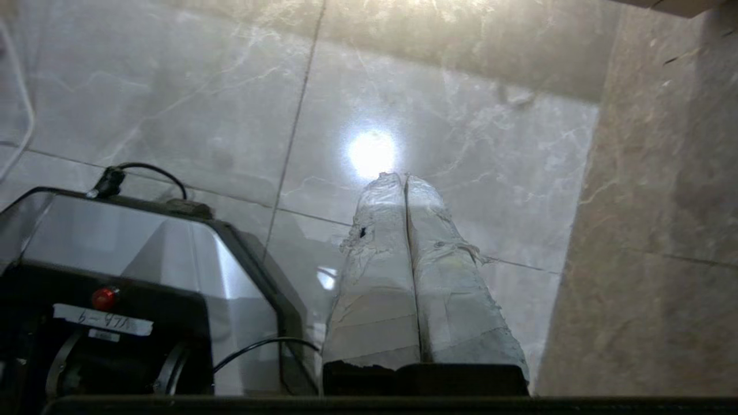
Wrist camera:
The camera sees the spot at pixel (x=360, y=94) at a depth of 70.7 centimetres.
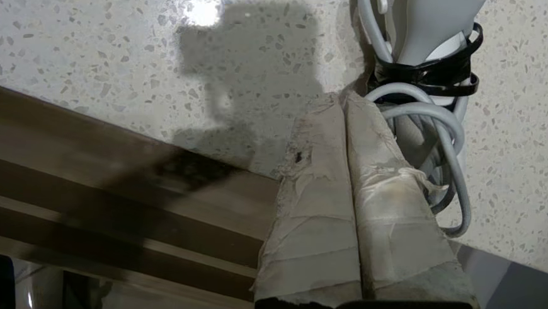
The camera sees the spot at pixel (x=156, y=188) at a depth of 83.3 centimetres.
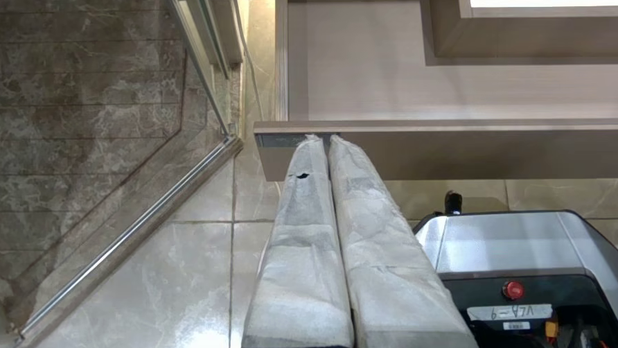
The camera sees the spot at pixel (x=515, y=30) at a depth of 69.2 centimetres.
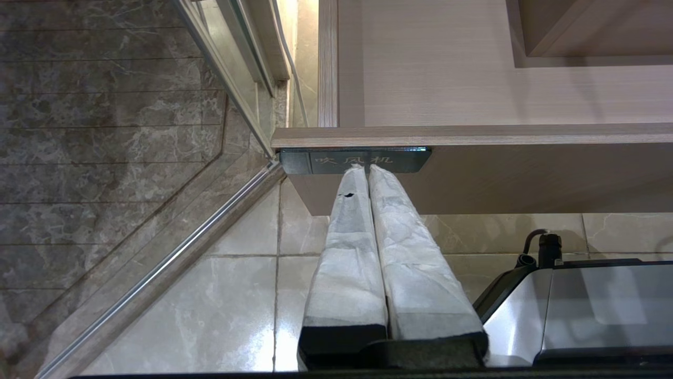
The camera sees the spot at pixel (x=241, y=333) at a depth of 58.9 centimetres.
